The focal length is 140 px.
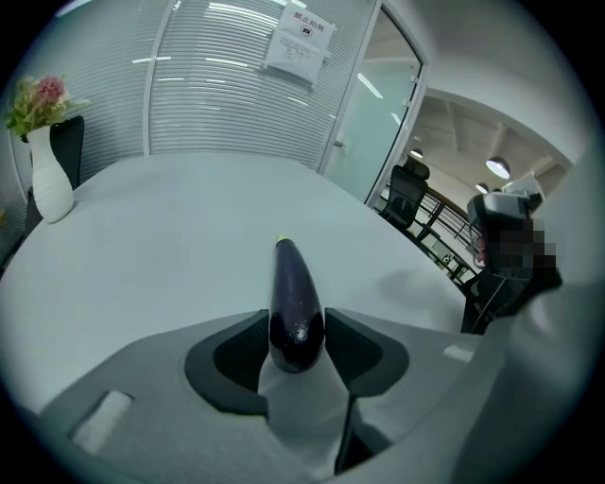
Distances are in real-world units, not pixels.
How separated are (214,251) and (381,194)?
1906mm

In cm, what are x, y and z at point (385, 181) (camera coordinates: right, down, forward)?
(99.0, -69.9, 149.3)

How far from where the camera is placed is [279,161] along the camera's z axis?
28.39 inches

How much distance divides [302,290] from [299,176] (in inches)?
21.19

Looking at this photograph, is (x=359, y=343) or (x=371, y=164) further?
(x=371, y=164)

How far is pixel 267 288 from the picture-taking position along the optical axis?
15.5cm

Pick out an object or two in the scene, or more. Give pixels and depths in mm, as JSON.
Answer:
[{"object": "eggplant", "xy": [295, 301], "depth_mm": 100}]

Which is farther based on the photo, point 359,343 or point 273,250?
point 273,250

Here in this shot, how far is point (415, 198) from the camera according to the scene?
1233mm

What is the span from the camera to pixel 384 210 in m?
1.155

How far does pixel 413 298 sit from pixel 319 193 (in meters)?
0.380

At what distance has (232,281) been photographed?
0.497ft

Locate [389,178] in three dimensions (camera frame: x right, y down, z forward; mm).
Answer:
(1056, -751, 1480)

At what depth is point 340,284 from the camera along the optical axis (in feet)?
0.613

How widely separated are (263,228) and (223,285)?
0.390ft

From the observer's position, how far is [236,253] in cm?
18.2

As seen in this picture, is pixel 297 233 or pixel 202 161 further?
pixel 202 161

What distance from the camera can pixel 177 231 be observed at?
180mm
